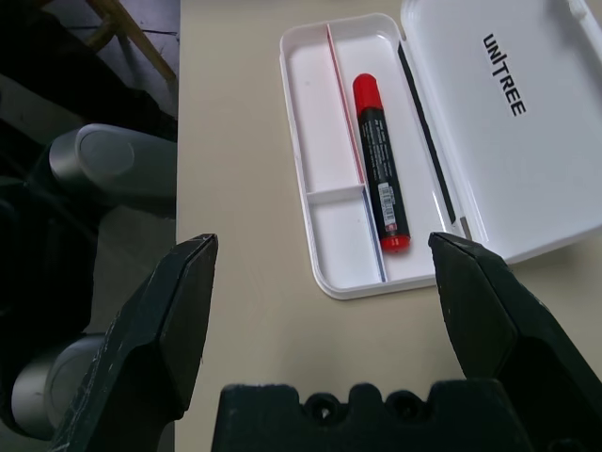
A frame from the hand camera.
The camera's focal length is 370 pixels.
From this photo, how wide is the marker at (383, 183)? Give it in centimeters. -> Approximately 1.8 cm.
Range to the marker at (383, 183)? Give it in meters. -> Approximately 0.220 m.
